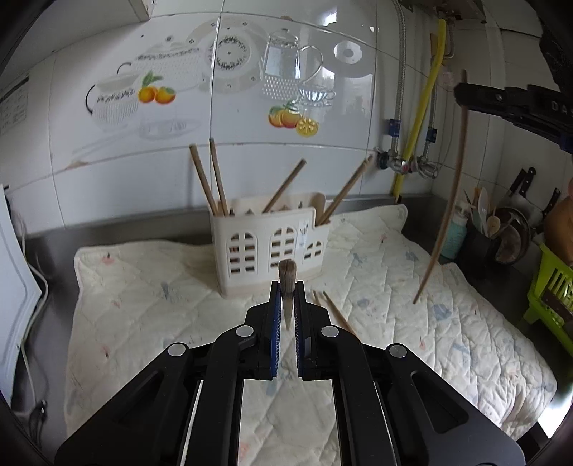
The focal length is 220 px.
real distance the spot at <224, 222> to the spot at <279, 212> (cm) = 7.5
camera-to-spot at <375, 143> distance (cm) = 45.5
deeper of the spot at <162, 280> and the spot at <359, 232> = spot at <359, 232>
